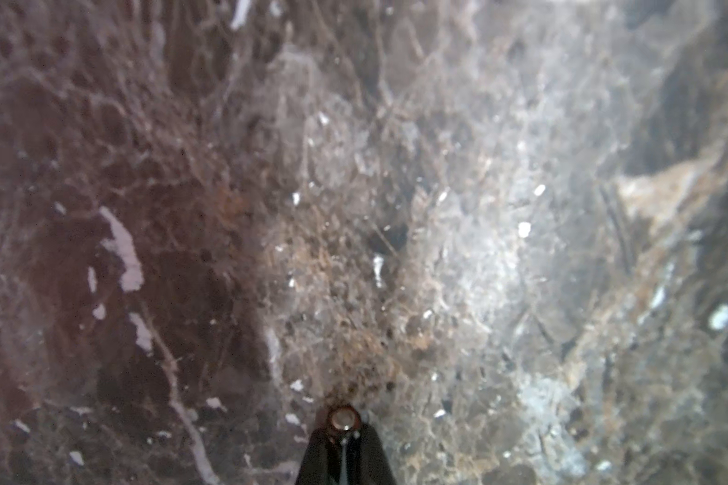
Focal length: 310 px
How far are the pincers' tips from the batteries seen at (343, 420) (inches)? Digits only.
0.4

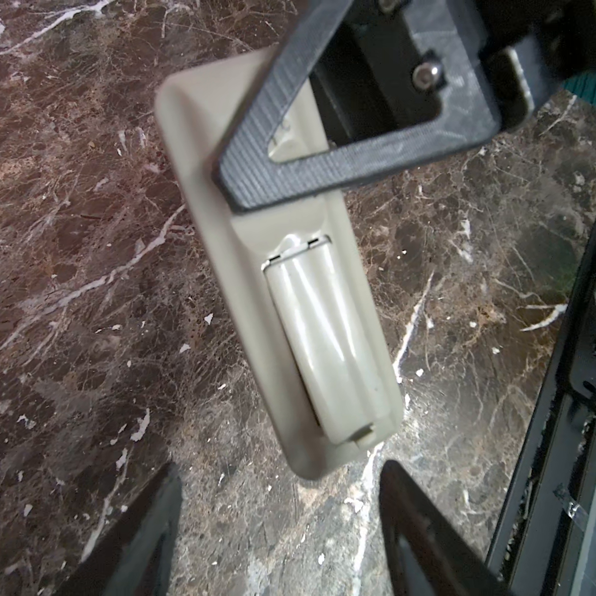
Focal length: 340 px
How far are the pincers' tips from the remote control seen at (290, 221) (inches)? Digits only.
2.8

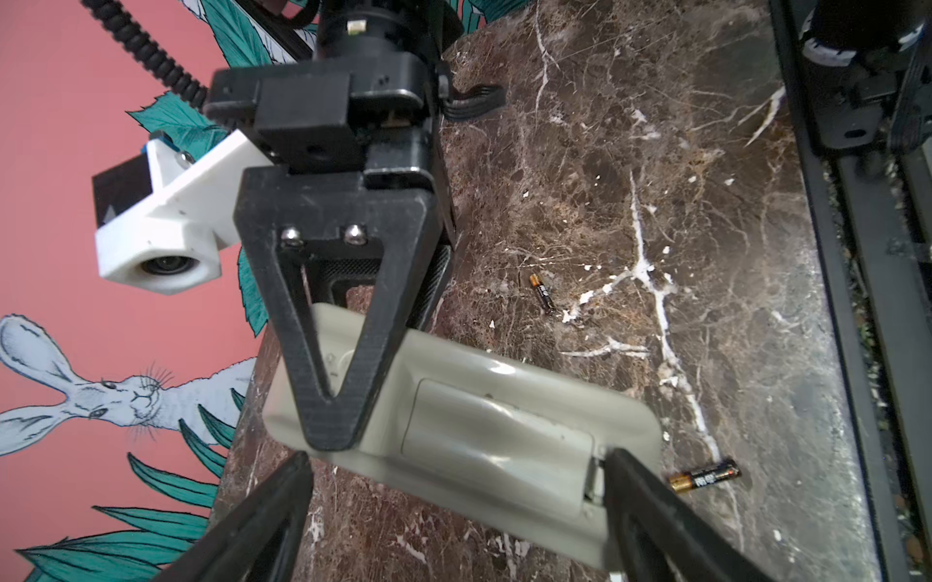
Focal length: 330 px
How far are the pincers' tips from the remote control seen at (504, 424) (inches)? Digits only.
0.8

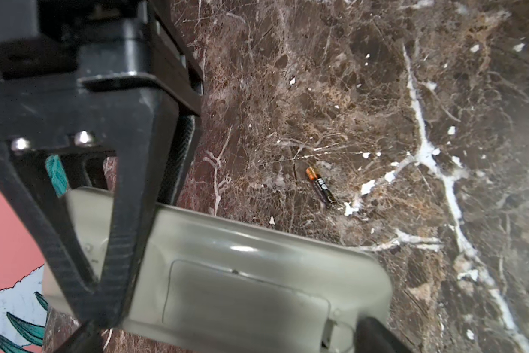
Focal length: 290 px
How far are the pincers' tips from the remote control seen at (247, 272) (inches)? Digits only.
0.8

